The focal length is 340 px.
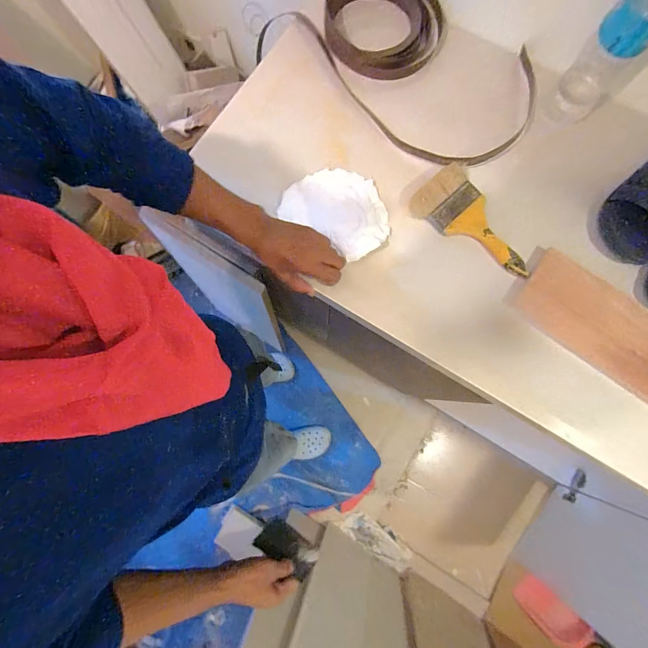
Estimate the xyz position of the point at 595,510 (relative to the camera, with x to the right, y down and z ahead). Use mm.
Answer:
(892, 612, 1101)

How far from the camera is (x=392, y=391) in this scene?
53.13 inches

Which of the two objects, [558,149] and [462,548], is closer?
[558,149]

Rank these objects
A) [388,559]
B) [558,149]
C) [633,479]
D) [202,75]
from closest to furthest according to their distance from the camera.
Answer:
[633,479] → [558,149] → [202,75] → [388,559]

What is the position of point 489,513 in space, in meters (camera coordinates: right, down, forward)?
(0.653, 0.746, 1.321)

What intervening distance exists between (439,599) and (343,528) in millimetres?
418

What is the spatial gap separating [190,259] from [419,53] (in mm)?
682

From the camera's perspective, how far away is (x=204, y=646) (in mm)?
1238

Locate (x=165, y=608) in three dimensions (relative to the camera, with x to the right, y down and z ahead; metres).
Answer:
(-0.208, 0.373, 0.439)

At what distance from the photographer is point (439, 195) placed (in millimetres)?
575

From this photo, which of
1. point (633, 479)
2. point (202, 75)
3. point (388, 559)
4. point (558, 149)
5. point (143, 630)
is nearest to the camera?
point (143, 630)

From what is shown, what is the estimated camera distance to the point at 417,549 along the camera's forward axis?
51.07 inches

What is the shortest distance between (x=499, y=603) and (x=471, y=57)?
1.863 metres

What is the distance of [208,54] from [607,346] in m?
1.383

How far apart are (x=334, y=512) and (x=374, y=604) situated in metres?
0.308

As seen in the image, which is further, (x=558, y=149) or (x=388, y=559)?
(x=388, y=559)

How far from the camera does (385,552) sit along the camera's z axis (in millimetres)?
1280

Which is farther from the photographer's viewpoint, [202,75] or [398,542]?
[398,542]

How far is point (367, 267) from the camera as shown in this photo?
1.906ft

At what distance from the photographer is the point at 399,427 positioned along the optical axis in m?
1.329

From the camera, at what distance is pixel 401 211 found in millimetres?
576

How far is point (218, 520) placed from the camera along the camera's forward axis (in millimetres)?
1267

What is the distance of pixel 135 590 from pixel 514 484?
1.362m
